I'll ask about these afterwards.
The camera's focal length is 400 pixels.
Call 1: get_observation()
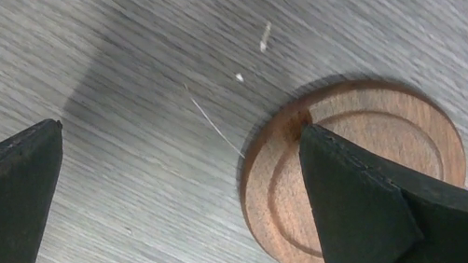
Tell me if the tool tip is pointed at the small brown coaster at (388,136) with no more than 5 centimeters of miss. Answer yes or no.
No.
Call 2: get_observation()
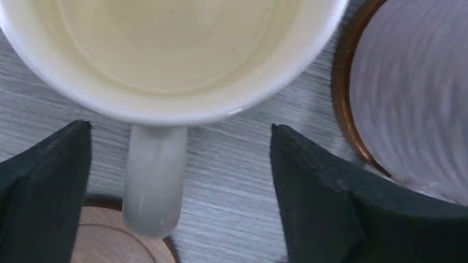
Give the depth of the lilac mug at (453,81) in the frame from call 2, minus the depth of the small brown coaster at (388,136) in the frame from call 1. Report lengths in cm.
-2.8 centimeters.
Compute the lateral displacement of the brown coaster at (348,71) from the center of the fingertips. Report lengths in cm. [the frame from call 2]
7.7 centimeters right.
